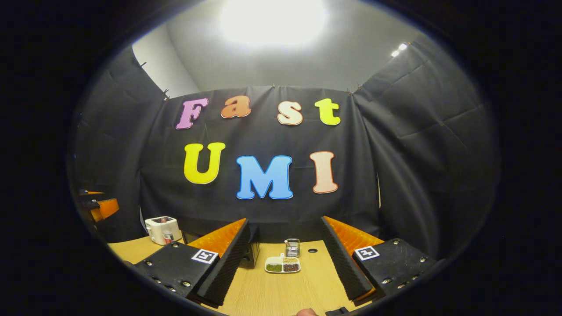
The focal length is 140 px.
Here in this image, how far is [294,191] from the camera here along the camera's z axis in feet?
2.506

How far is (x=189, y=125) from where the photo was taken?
0.844 m

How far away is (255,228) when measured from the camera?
571 mm

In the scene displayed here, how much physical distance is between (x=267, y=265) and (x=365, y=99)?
1.337 meters

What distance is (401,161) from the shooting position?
57.3cm

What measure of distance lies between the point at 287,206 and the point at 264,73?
2.307 meters

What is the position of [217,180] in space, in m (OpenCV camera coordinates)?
(-0.389, 0.127, 0.766)

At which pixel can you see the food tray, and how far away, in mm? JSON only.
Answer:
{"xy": [282, 265], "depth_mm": 459}

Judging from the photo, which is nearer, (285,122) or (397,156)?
(397,156)

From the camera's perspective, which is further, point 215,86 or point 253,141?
point 215,86

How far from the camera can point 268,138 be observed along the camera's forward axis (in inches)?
33.23

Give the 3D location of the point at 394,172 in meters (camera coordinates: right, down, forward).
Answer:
(0.629, 0.069, 0.604)

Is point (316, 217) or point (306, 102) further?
point (306, 102)

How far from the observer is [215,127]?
0.861 m

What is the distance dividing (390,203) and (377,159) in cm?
32.1

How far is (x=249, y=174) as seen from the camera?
2.547 ft

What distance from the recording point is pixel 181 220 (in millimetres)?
682

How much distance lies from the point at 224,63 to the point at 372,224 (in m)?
2.898
